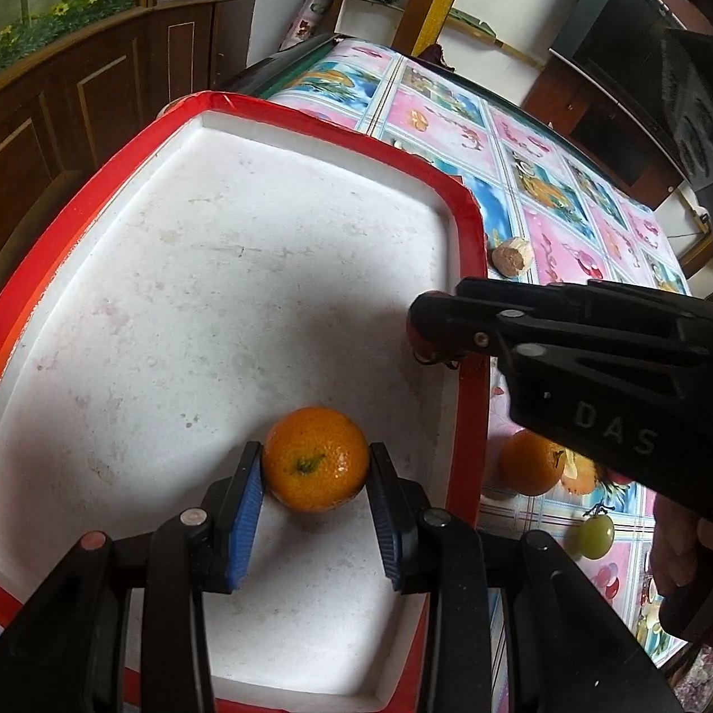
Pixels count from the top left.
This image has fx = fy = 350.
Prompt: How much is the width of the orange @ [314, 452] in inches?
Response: About 1.3 in.

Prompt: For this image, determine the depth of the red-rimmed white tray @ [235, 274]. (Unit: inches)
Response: About 6.1 in.

